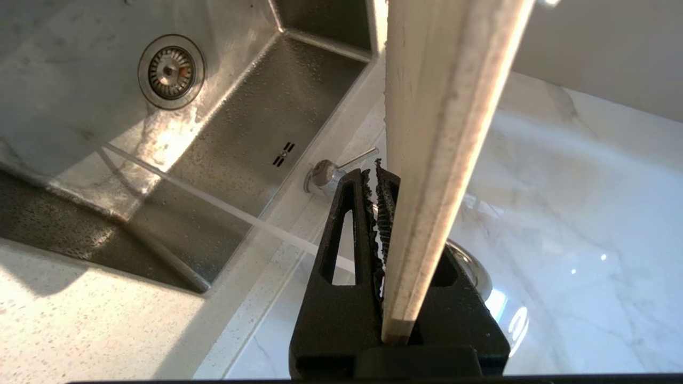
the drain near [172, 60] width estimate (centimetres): 10.6
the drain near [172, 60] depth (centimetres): 52.4
